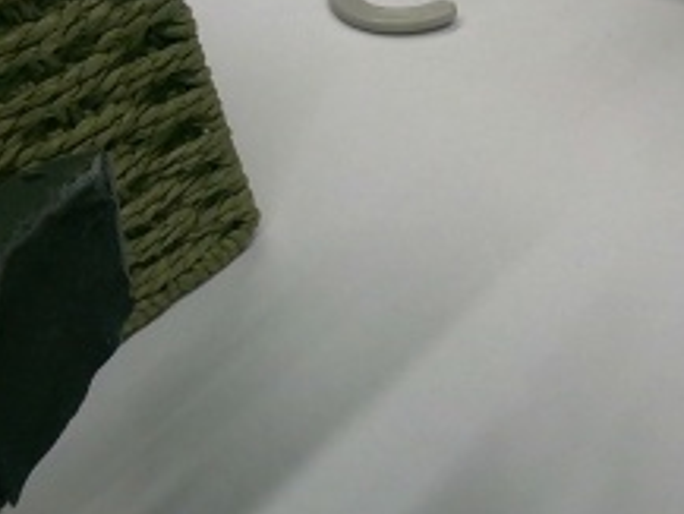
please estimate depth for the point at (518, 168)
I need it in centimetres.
Roughly 19.9 centimetres.

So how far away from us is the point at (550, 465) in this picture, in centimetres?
The depth is 14.1 centimetres.

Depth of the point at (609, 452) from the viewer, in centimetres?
I'd estimate 14.1 centimetres.

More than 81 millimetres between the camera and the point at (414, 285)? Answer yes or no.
Yes.

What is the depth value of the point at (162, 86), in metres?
Maybe 0.150 metres.

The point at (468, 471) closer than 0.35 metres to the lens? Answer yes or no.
Yes.

